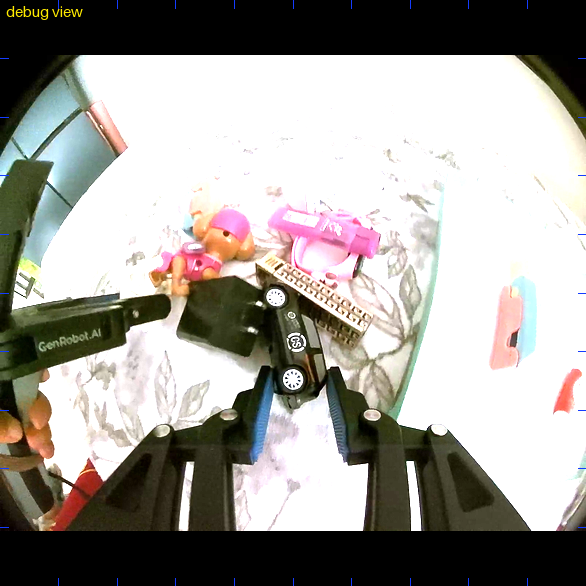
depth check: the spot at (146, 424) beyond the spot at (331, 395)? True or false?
true
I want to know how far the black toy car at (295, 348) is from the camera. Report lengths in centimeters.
11.0 cm
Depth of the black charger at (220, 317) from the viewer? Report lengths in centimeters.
11.9 cm
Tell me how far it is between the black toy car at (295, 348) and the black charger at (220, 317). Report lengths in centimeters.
4.5 cm
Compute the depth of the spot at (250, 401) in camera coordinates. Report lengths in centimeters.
8.6 cm
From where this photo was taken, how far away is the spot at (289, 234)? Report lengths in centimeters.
17.2 cm
